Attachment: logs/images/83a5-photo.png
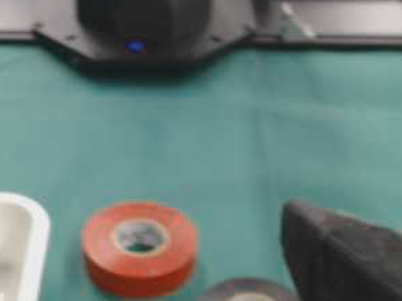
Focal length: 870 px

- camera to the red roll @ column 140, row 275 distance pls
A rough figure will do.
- 54 cm
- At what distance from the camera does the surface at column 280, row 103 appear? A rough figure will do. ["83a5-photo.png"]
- 75 cm
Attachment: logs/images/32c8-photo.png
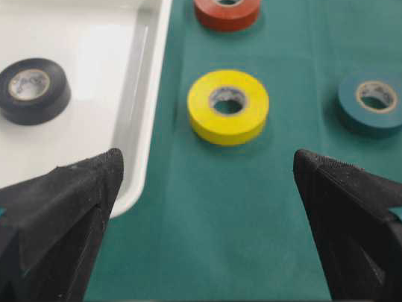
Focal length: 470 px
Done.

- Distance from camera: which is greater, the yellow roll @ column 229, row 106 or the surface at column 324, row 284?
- the yellow roll @ column 229, row 106
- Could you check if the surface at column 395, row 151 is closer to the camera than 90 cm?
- yes
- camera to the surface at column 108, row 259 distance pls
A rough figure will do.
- 38 cm
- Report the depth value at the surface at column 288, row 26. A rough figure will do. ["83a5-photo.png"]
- 82 cm
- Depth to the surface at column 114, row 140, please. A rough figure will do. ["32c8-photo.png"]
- 43 cm
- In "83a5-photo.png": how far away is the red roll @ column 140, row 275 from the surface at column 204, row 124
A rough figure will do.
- 21 cm
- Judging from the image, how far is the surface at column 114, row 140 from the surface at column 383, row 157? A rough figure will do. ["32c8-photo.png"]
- 24 cm
